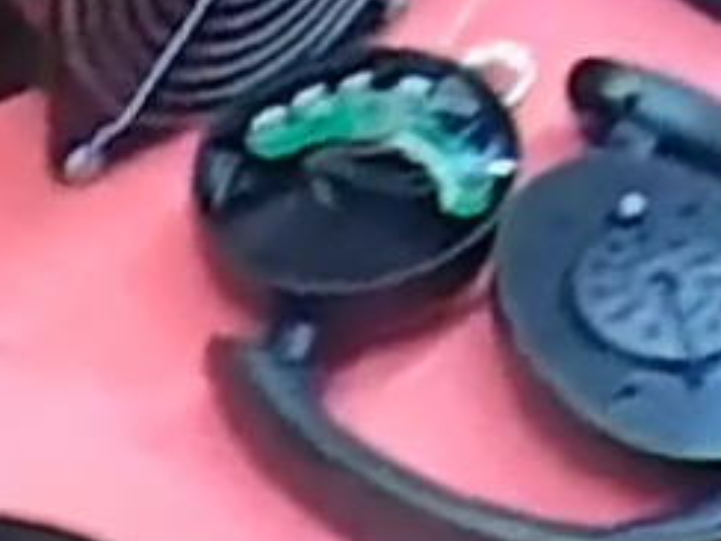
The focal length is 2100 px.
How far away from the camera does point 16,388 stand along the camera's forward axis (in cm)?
46.3

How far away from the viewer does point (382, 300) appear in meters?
0.473

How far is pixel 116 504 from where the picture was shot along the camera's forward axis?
0.447m

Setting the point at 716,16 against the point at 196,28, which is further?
the point at 716,16

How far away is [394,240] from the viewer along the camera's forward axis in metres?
0.487

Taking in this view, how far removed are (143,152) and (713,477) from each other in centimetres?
16.9

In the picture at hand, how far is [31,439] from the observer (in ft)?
1.485

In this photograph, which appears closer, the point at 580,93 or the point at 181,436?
the point at 181,436

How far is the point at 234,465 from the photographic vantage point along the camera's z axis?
0.463 meters

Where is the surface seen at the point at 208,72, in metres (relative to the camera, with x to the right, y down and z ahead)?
(-0.038, -0.049, 0.519)

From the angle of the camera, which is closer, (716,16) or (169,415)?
(169,415)

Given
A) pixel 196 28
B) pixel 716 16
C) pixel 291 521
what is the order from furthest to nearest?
pixel 716 16
pixel 196 28
pixel 291 521

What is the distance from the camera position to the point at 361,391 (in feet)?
1.577

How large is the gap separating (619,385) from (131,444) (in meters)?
0.108

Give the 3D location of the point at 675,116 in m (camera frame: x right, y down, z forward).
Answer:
(0.077, -0.038, 0.520)

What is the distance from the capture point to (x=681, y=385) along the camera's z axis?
0.461 meters

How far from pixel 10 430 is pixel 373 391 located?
0.085 meters

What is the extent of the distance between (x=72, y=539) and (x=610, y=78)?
19.2 centimetres

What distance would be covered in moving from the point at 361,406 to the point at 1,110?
0.121 meters

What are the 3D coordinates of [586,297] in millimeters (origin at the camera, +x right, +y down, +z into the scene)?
(51, 6, 474)

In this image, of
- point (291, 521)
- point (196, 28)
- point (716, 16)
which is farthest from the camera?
point (716, 16)

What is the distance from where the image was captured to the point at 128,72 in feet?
1.654

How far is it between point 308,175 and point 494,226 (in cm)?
4.8
